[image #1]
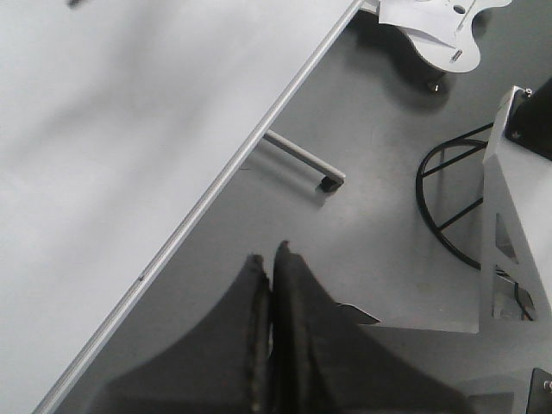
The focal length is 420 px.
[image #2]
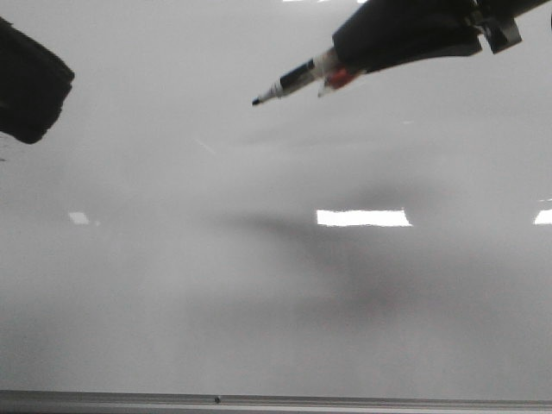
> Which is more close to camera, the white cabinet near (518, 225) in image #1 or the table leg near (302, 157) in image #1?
the white cabinet
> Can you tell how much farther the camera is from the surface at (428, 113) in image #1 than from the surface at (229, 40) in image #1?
117 centimetres
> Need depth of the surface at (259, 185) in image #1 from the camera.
129 centimetres
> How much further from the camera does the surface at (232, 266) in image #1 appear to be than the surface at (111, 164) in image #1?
81 centimetres
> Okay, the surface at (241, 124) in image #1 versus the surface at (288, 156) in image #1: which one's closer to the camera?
the surface at (241, 124) in image #1
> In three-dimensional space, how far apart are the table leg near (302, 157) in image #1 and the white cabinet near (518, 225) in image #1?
86 centimetres
